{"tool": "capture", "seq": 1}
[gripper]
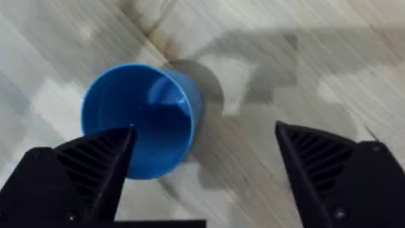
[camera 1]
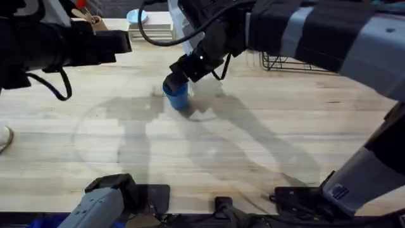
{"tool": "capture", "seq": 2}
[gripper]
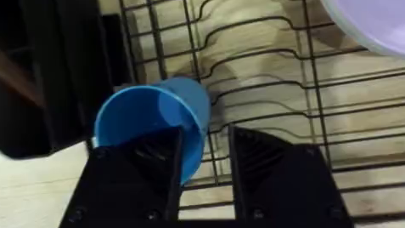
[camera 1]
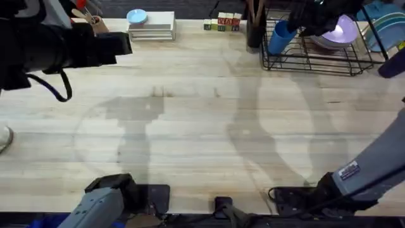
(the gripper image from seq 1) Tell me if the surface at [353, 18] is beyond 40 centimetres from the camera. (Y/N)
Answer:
N
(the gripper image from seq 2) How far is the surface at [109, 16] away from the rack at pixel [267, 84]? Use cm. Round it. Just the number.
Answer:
17
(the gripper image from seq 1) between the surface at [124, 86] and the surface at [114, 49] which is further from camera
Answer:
surface at [114, 49]
